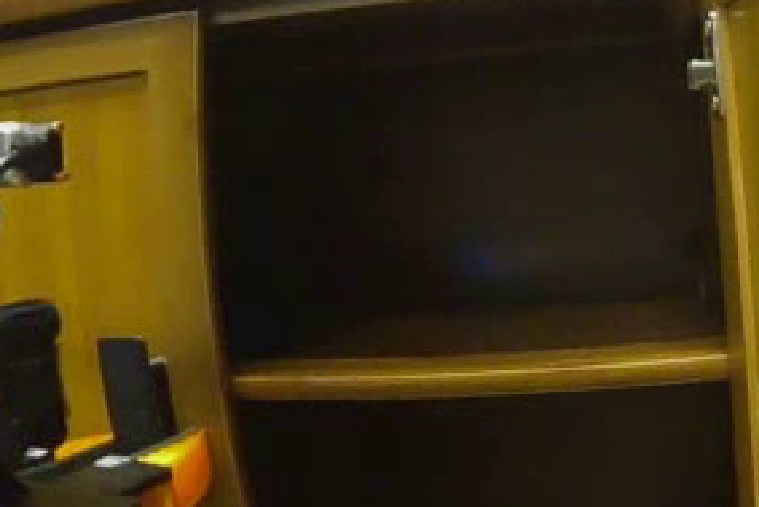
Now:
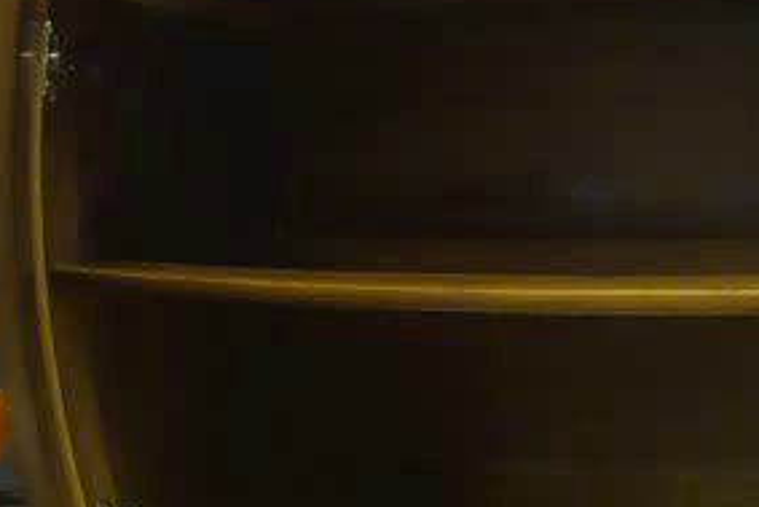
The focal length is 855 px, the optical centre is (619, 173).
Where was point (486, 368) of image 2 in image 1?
[362, 442]
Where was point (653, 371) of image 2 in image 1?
[530, 435]
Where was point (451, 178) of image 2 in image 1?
[309, 251]
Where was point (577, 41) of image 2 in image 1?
[426, 105]
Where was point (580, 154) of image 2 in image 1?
[435, 220]
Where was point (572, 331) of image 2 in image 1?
[444, 400]
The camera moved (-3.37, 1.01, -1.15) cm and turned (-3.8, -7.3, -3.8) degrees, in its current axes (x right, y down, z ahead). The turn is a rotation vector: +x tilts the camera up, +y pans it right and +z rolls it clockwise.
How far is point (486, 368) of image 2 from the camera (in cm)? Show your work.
In image 1: (362, 442)
Lens distortion: too large to triangulate
Depth by eye ≈ 82.3 cm
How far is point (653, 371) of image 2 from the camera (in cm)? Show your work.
In image 1: (530, 435)
Lens distortion: too large to triangulate
Depth by eye ≈ 80.2 cm
